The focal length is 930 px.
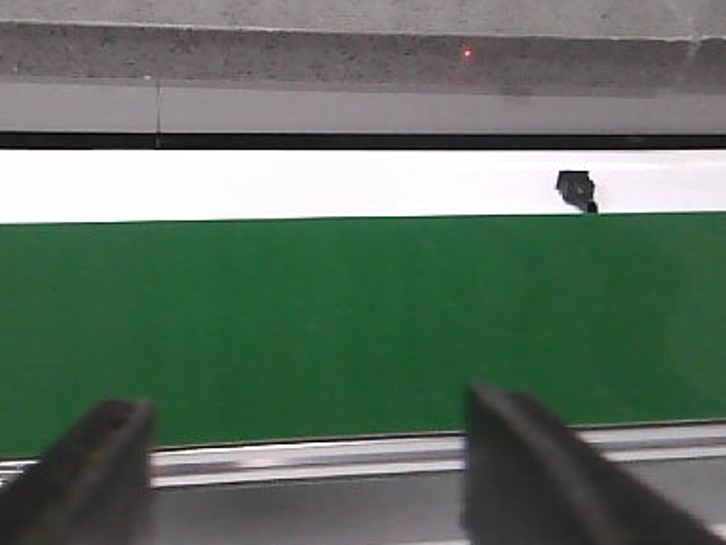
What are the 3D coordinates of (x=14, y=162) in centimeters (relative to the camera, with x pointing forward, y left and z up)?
(62.0, 23.7, 7.5)

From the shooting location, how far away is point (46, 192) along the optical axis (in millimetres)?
597

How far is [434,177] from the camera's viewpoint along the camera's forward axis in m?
0.662

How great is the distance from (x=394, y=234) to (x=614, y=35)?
27.2 cm

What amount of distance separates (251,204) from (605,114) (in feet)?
0.907

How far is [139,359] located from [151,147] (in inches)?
11.58

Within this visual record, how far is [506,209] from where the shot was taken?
640 mm

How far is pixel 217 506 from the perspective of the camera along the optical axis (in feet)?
1.406

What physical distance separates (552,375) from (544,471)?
32.9 centimetres

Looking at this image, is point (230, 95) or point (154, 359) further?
point (230, 95)

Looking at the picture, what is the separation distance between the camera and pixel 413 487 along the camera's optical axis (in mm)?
452

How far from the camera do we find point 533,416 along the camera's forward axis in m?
0.110

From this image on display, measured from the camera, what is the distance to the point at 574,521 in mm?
89

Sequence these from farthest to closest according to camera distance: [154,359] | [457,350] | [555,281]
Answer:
[555,281], [457,350], [154,359]

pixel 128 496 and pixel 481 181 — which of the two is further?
pixel 481 181

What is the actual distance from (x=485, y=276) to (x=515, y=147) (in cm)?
26.2

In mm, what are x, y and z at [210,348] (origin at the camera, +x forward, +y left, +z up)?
(409, 68, -34)

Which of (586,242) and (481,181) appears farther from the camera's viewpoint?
(481,181)

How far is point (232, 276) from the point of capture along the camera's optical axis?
0.448 metres

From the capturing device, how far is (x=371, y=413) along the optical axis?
0.390 meters

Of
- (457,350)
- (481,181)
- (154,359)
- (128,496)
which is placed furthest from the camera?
(481,181)

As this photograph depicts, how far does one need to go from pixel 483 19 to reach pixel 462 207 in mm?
134

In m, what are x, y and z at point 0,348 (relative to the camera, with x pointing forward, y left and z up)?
(0.395, 0.156, -0.033)
